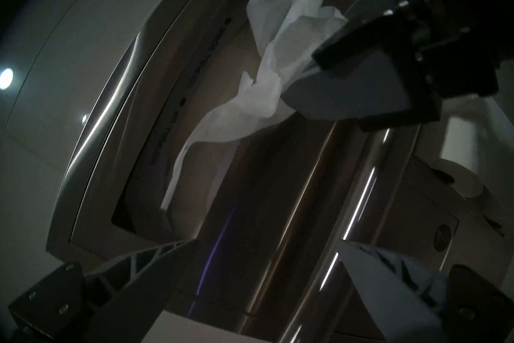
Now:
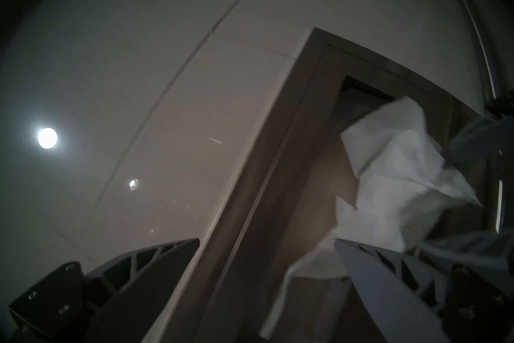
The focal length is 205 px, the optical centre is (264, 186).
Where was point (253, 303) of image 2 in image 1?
[151, 176]
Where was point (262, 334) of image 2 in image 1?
[161, 207]
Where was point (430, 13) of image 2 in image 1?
out of view
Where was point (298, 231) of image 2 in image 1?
[198, 108]
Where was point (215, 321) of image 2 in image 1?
[101, 179]
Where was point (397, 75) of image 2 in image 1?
out of view
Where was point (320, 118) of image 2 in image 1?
out of view
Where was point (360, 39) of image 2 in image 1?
out of view
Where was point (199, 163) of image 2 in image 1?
[99, 36]
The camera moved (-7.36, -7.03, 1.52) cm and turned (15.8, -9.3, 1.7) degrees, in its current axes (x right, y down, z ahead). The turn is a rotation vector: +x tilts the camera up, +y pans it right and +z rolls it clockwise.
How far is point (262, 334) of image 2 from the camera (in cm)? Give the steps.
Match in image 1: (161, 207)
Lens distortion: too large to triangulate
Depth by eye ≈ 20.0 cm
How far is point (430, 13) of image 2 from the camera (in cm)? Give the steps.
Match in image 1: out of view, so can't triangulate
Depth by eye ≈ 29.2 cm
